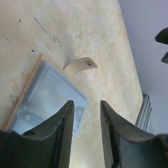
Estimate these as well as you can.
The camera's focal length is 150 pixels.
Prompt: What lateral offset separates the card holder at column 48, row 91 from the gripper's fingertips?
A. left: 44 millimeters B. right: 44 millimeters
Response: A

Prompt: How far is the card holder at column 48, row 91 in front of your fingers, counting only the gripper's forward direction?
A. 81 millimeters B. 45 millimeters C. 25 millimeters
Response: C

